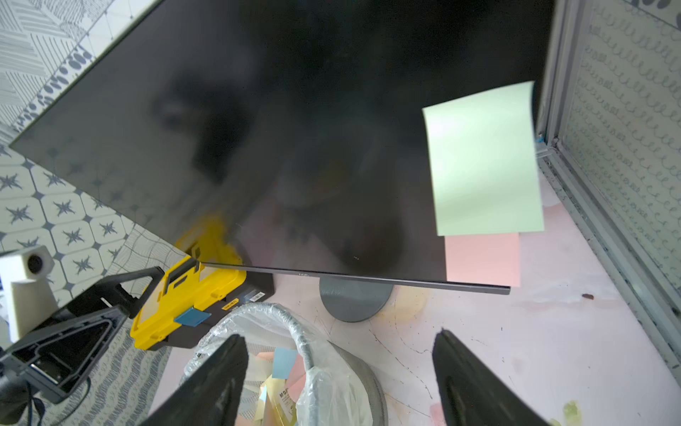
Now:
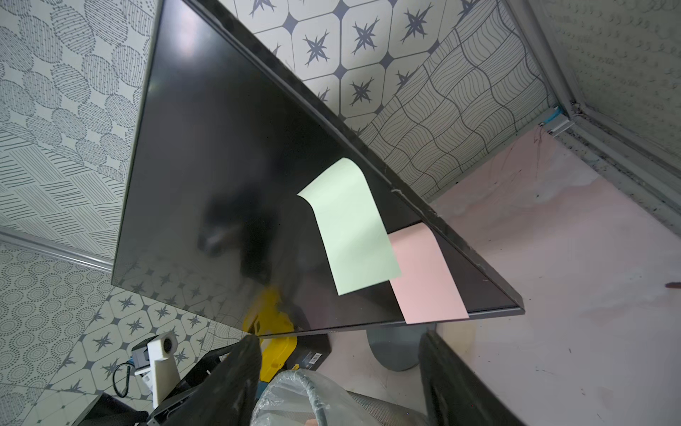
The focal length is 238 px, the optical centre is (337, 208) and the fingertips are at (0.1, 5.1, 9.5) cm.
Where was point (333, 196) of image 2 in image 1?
[474, 121]
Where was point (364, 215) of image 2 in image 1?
[515, 157]
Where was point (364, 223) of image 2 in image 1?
[514, 167]
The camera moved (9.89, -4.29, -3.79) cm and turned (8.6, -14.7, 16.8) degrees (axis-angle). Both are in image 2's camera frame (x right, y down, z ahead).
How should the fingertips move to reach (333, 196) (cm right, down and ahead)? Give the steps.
Same point in image 1: (474, 121)
Lens distortion: small
Without the rotation = (474, 121) rotated by (-8.6, 14.7, -16.8) degrees = (525, 98)
Parallax in x = 525 - 333 = 192 px
Pixels from centre = 525 - 337 = 188 px
Depth = (focal length * move right - pixels from centre * move ahead) / parallax = (238 * 9.89 - 188 * (-3.79)) / 192 = (2353.82 - (-712.52)) / 192 = 3066.34 / 192 = 16.0 cm
Right of the camera = (x - centre x) * depth / focal length = (333 - 337) * 16.0 / 238 = -0.3 cm
Down from the camera = (y - centre y) * depth / focal length = (196 - 208) * 16.0 / 238 = -0.8 cm
From the fingertips = (right, down, depth) - fingertips = (-0.3, -0.8, 16.0) - (0.1, 5.1, 9.5) = (-0.4, -5.9, 6.5) cm
Between the fingers? no
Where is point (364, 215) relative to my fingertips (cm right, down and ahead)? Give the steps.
Same point in image 1: (515, 157)
Lens distortion: small
Without the rotation = (515, 157) rotated by (-8.6, 14.7, -16.8) degrees = (598, 115)
Parallax in x = 598 - 364 = 234 px
Pixels from centre = 598 - 337 = 261 px
Depth = (focal length * move right - pixels from centre * move ahead) / parallax = (238 * 9.89 - 261 * (-3.79)) / 234 = (2353.82 - (-989.19)) / 234 = 3343.01 / 234 = 14.3 cm
Right of the camera = (x - centre x) * depth / focal length = (364 - 337) * 14.3 / 238 = 1.6 cm
Down from the camera = (y - centre y) * depth / focal length = (215 - 208) * 14.3 / 238 = 0.4 cm
From the fingertips = (right, down, depth) - fingertips = (1.6, 0.4, 14.3) - (0.1, 5.1, 9.5) = (1.5, -4.7, 4.8) cm
Between the fingers? no
